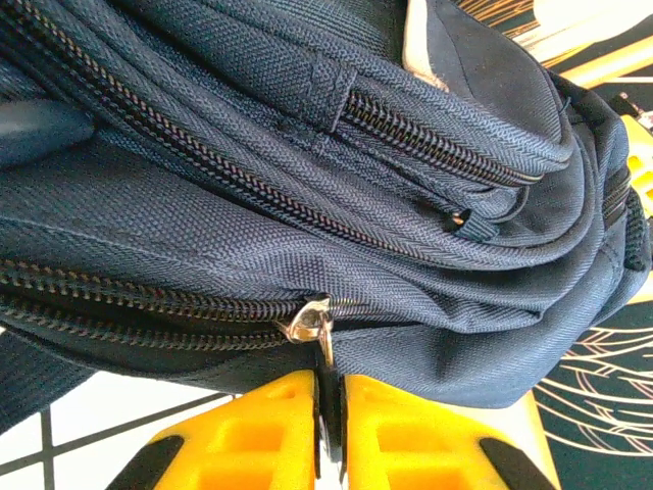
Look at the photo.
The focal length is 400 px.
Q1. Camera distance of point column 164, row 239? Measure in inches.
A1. approx. 3.2 inches

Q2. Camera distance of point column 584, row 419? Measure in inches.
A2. approx. 24.7 inches

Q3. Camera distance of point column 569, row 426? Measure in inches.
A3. approx. 25.0 inches

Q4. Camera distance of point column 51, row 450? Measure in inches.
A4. approx. 5.7 inches

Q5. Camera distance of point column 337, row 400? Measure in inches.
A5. approx. 3.4 inches

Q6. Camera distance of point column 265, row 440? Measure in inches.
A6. approx. 2.8 inches

